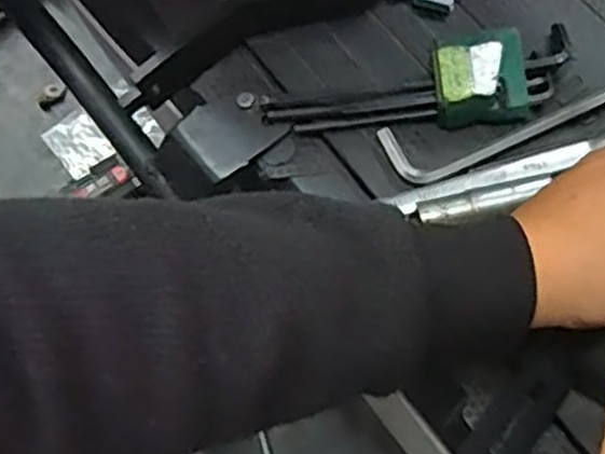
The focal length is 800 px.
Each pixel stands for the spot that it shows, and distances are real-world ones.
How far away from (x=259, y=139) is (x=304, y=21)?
3.37 inches

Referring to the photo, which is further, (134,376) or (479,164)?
(479,164)

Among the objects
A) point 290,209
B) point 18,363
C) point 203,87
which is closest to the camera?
point 18,363

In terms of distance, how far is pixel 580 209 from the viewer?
34.5 cm

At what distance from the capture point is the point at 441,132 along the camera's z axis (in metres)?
0.478

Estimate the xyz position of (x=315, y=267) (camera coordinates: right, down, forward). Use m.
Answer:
(0.006, 0.016, 0.318)

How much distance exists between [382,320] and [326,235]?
0.041 meters

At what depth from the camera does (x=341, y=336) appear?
12.53 inches

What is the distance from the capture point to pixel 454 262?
32.4 cm

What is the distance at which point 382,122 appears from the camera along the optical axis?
18.92 inches

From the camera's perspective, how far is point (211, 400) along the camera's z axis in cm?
31.8

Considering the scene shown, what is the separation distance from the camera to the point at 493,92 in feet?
1.493

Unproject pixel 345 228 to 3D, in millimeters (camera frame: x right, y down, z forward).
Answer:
(18, 0, 330)

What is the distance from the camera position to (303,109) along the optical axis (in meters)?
0.490

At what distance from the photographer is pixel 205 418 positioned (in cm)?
32.6

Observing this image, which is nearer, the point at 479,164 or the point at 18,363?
the point at 18,363

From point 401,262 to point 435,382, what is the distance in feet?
0.482

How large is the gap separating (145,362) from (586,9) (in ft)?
1.202

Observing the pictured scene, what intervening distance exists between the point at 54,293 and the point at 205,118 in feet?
0.777

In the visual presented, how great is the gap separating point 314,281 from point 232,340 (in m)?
0.038

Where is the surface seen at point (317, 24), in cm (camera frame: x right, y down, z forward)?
(1.0, -13.1, 51.8)

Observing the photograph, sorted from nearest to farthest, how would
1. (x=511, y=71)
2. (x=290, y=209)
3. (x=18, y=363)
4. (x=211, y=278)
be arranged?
(x=18, y=363), (x=211, y=278), (x=290, y=209), (x=511, y=71)
